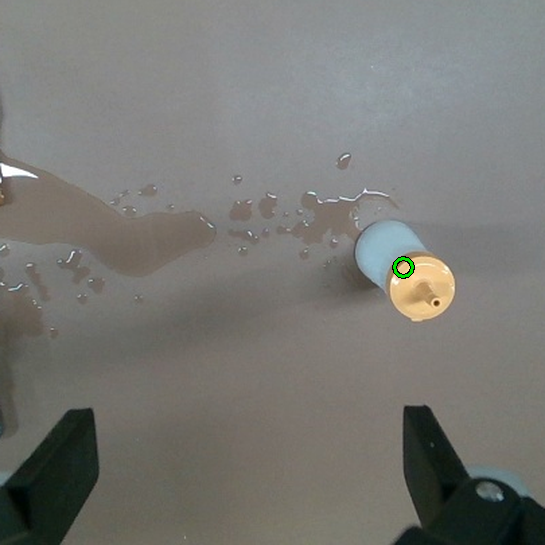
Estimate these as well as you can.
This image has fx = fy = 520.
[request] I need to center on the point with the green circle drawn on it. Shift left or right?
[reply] right
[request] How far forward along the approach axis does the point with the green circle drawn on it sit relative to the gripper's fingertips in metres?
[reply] about 0.254 m
